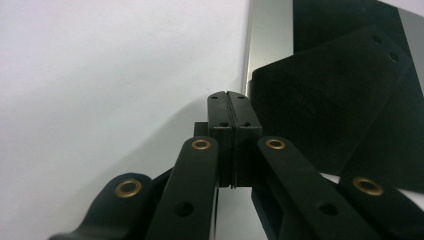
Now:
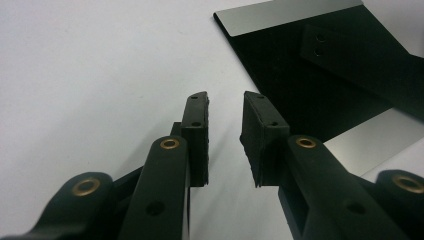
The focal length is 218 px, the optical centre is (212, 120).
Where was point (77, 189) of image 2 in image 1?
on the gripper
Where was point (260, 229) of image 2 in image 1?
out of view
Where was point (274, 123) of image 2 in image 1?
on the gripper
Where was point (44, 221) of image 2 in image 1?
on the gripper
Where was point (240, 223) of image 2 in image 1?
out of view
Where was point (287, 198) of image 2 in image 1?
on the gripper
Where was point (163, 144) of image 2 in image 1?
on the gripper
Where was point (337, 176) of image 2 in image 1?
on the gripper
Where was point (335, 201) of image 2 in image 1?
on the gripper
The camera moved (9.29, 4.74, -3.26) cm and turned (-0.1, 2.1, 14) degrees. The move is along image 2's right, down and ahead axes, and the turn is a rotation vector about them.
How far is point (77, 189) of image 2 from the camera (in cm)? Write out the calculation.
Match in image 1: it moves with the camera, so can't triangulate
Depth ≈ 5.9 cm
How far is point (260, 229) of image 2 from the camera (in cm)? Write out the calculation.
Match in image 1: out of view, so can't triangulate
Depth ≈ 11.9 cm
